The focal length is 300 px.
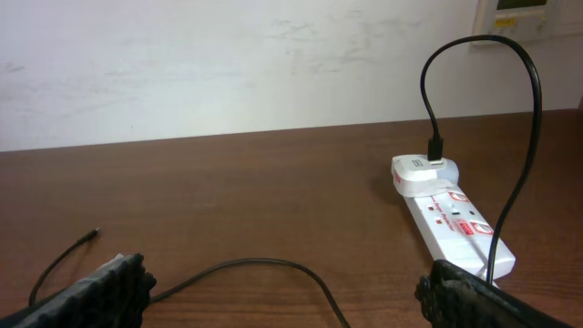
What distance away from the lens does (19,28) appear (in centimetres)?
53.5

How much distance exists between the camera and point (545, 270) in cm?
27.9

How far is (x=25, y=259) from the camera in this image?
0.355m

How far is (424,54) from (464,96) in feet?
0.411

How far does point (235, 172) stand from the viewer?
490 mm

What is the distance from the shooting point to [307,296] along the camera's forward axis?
0.912 feet

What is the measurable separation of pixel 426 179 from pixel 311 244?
0.501ft

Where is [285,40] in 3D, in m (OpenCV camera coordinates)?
(-0.006, -0.224, 0.540)

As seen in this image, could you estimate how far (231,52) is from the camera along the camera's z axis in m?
0.552

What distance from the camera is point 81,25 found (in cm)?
53.1

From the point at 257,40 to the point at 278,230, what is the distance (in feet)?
1.181

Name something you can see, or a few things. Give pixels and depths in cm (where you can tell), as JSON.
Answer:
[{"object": "cable", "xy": [264, 261]}, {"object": "socket", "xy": [456, 223], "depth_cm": 30.9}]

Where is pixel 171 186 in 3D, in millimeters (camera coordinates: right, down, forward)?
(-187, 37, 470)

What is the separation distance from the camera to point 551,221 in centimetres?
33.3

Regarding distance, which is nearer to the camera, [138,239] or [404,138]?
[138,239]

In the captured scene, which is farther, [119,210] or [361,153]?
[361,153]

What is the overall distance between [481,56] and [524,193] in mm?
296

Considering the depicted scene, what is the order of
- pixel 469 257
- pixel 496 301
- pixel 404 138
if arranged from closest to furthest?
pixel 496 301 < pixel 469 257 < pixel 404 138
